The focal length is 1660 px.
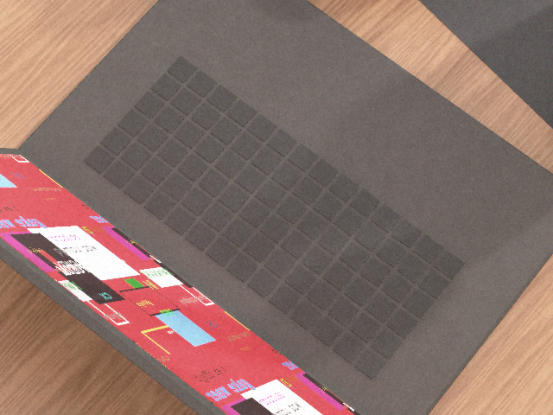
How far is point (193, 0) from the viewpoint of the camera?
1261 mm

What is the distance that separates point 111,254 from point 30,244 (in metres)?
0.103

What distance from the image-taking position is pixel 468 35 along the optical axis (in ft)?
4.176

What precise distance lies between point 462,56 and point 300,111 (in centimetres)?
13.7

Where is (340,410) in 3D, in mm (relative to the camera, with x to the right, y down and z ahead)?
(43, 136, 1112)

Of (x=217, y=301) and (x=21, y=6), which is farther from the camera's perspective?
(x=21, y=6)

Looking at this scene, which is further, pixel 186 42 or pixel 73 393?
pixel 186 42

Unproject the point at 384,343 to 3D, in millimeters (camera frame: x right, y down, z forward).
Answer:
(75, 95, 1161)

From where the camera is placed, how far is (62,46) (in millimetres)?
1255

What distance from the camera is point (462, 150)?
1222mm

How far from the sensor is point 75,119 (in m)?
1.218

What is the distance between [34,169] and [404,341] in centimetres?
29.0

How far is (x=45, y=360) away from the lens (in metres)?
1.159

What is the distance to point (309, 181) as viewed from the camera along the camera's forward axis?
3.958 feet

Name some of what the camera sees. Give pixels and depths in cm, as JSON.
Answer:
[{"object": "laptop", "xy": [274, 214], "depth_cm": 119.6}]

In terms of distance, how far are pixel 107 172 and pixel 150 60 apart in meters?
0.096

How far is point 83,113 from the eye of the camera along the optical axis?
1.221 metres
